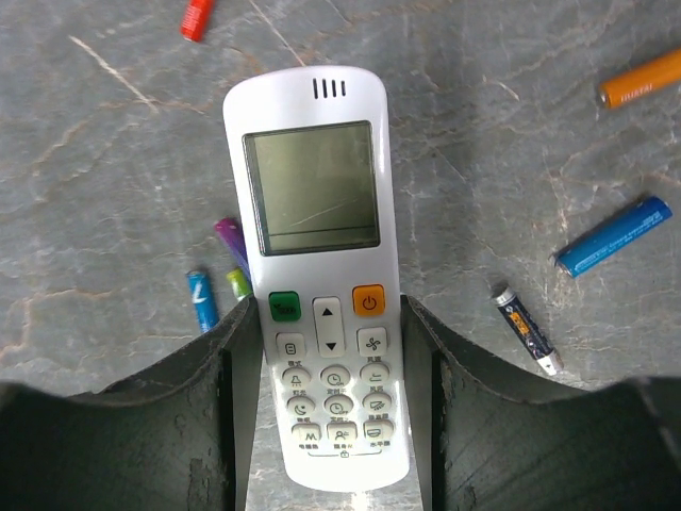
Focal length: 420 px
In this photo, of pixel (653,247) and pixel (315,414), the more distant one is pixel (653,247).
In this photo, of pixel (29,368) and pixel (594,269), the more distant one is pixel (29,368).
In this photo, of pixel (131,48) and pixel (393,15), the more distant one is pixel (131,48).
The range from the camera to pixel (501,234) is 184 millimetres.
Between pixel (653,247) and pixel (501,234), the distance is 58 millimetres.
